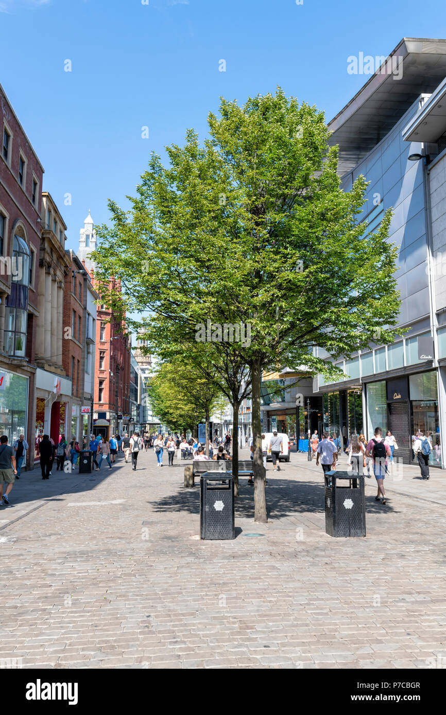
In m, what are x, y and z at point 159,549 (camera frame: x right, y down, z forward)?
(-1.02, 3.11, 8.72)

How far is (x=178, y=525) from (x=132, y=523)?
41.5 inches

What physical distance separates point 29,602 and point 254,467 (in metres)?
6.49

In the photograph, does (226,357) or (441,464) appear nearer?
(226,357)

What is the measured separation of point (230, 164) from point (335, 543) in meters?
8.35

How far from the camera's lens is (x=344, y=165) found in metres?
37.9

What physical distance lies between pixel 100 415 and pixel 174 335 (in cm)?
5378

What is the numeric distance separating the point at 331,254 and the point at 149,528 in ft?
21.7

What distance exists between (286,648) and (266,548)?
4.21 meters

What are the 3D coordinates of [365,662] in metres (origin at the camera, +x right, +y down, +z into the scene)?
(1.13, 2.43, 4.28)

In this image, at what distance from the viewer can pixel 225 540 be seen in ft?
30.8

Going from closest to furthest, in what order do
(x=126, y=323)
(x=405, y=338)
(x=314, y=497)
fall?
1. (x=126, y=323)
2. (x=314, y=497)
3. (x=405, y=338)

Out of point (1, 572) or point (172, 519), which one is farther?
point (172, 519)

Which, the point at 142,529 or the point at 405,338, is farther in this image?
the point at 405,338

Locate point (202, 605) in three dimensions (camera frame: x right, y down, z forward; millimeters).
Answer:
(-221, 2690, 5840)

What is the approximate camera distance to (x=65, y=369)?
38.5 meters

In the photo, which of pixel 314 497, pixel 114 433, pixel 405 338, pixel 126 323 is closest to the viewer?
pixel 126 323

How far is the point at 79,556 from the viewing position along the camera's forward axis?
8.29 m

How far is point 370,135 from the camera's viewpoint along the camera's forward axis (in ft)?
109

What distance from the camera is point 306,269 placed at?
36.7 ft

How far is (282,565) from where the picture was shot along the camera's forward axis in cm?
762

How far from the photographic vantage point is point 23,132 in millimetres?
25781

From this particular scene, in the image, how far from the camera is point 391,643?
4.71 meters
